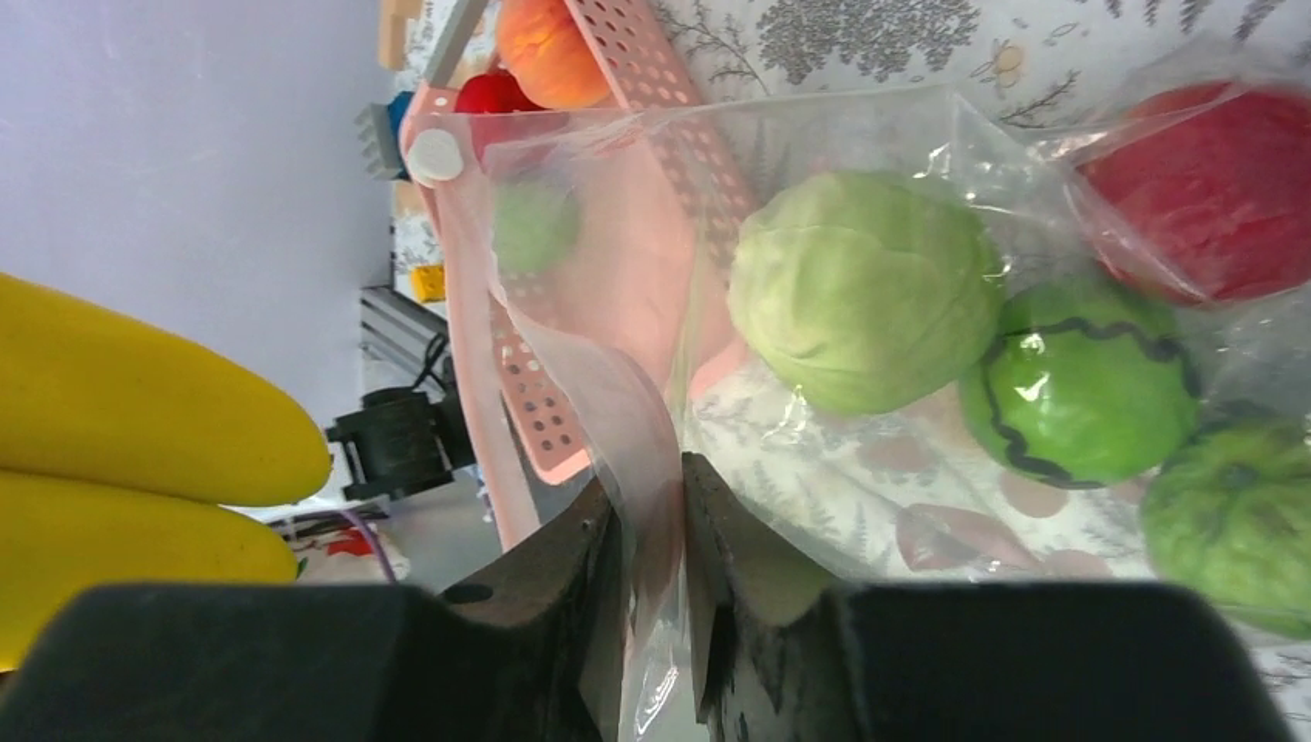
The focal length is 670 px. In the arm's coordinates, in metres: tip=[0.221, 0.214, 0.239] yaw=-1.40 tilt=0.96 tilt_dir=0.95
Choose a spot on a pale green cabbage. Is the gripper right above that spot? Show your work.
Pale green cabbage: pixel (863, 288)
Where the gripper would land: (947, 356)
Offset right in the picture ≈ -0.023 m
Offset up in the picture ≈ 0.026 m
Picture right, in the arm's axes = (cos(yaw), sin(yaw)) = (cos(-1.40), sin(-1.40)) = (0.170, -0.985)
Picture up, in the arm's axes = (-sin(yaw), cos(yaw)) = (0.985, 0.170)
Move = offset right × picture right + offset up × picture up = -0.023 × (0.170, -0.985) + 0.026 × (0.985, 0.170) = (0.022, 0.027) m
Goal = tip + move = (0.221, 0.214) + (0.022, 0.027) = (0.243, 0.241) m
Length of the move = √(0.022² + 0.027²) = 0.035 m
Lined up (within 0.02 m)? 0.035 ≥ 0.02, so no
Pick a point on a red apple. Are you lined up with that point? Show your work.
Red apple: pixel (1206, 194)
Where the gripper would land: (947, 356)
Offset right in the picture ≈ 0.062 m
Offset up in the picture ≈ 0.059 m
Picture right, in the arm's axes = (cos(yaw), sin(yaw)) = (cos(-1.40), sin(-1.40)) = (0.170, -0.985)
Picture up, in the arm's axes = (-sin(yaw), cos(yaw)) = (0.985, 0.170)
Move = offset right × picture right + offset up × picture up = 0.062 × (0.170, -0.985) + 0.059 × (0.985, 0.170) = (0.069, -0.051) m
Goal = tip + move = (0.221, 0.214) + (0.069, -0.051) = (0.290, 0.163) m
Length of the move = √(0.069² + (-0.051)²) = 0.086 m
Lined up (within 0.02 m)? 0.086 ≥ 0.02, so no
